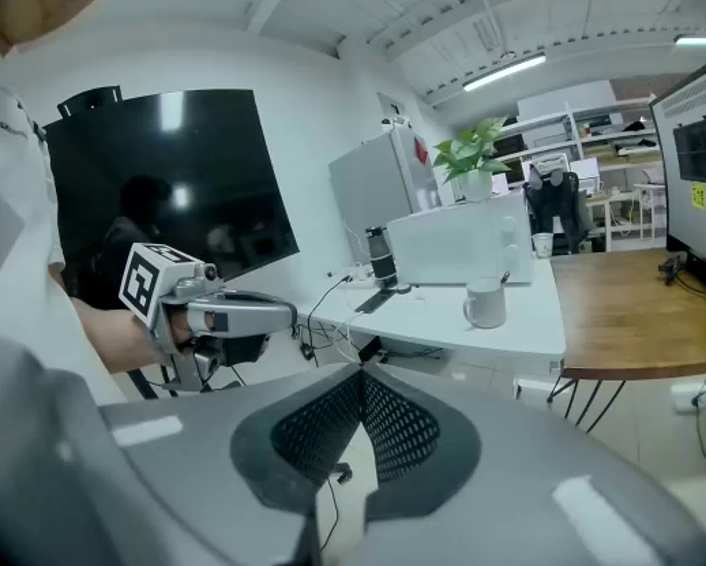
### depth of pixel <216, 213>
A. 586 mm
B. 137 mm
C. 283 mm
A

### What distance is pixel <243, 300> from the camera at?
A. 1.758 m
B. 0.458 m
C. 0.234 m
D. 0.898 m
C

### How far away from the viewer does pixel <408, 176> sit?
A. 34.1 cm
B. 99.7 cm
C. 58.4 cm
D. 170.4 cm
B

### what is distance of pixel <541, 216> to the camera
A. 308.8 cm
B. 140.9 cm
B

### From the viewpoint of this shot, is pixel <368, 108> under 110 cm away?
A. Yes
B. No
B

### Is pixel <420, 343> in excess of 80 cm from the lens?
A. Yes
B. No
B

